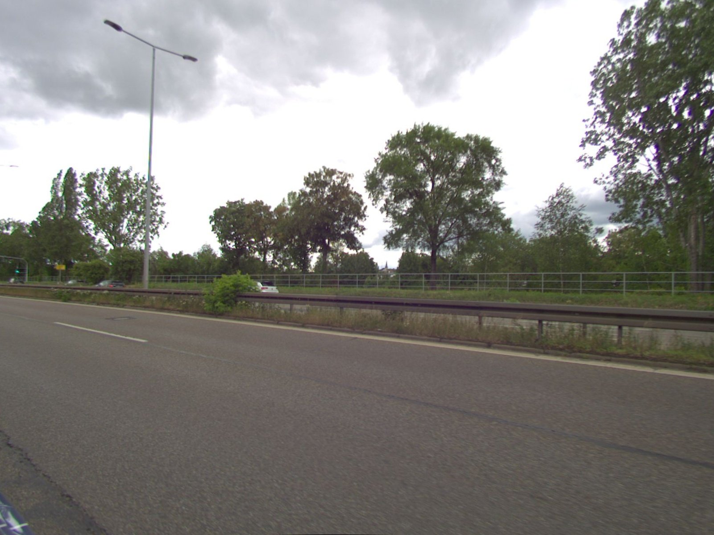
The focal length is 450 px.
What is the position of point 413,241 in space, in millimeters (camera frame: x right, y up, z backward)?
(4415, 2026, -35775)

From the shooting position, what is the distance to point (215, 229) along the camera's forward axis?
54033mm

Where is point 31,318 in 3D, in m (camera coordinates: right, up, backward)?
(-10.92, -1.66, -14.44)

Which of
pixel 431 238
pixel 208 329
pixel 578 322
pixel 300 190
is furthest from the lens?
pixel 300 190

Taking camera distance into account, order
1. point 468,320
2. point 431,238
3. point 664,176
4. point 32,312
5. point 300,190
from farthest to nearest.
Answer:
point 300,190, point 431,238, point 664,176, point 32,312, point 468,320

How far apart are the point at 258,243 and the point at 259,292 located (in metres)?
36.2

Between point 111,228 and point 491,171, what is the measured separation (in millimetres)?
59262

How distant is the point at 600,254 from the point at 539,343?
29819mm

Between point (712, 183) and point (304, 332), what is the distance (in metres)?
25.0

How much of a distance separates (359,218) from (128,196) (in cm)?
5455

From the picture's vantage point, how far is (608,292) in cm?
2739

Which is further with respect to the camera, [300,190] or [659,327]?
[300,190]

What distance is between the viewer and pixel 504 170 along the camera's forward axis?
1420 inches

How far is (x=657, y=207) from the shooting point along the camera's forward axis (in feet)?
103

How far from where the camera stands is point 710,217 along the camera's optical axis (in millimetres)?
29075

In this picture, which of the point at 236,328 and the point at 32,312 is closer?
the point at 236,328

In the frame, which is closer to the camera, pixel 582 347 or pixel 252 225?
pixel 582 347

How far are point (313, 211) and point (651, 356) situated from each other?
120 ft

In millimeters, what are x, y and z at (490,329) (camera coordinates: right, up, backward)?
(2722, -1237, -9257)

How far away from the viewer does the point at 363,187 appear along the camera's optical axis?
116 ft

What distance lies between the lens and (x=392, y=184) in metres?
33.7

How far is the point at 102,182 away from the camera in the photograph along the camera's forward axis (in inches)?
2852

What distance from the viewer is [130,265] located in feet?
191
